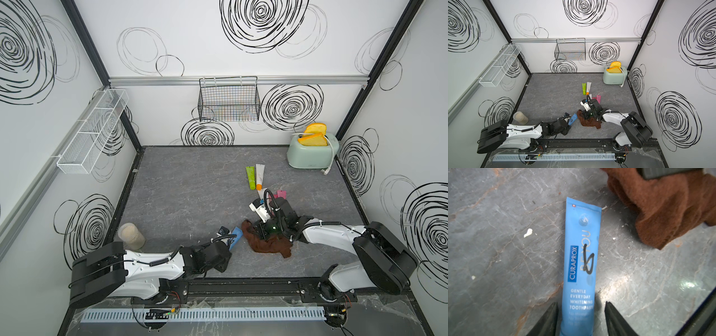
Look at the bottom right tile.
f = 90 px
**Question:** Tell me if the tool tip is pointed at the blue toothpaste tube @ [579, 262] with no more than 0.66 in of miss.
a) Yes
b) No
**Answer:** b

